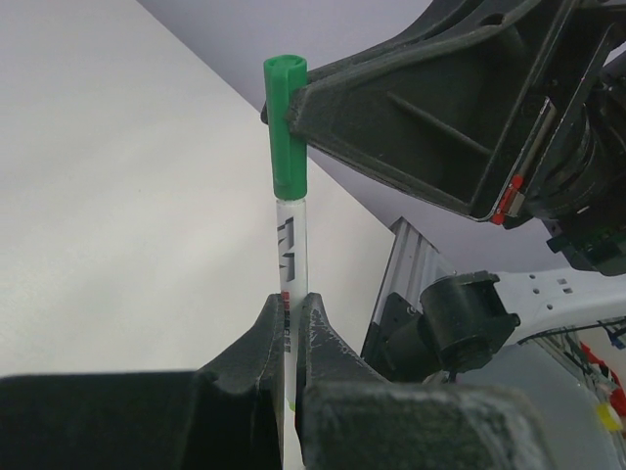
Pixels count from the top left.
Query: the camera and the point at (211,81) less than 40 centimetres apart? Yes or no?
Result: No.
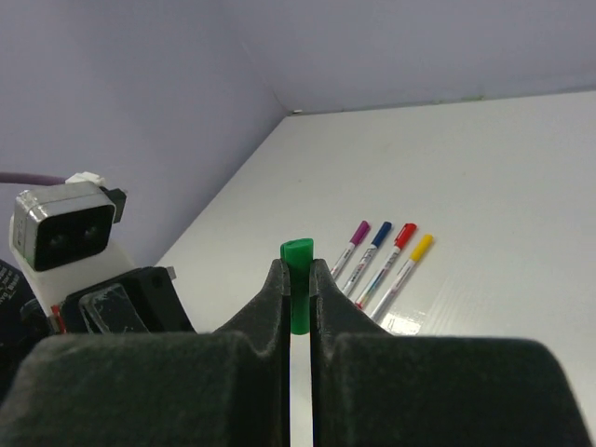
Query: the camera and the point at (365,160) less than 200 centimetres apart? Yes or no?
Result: Yes.
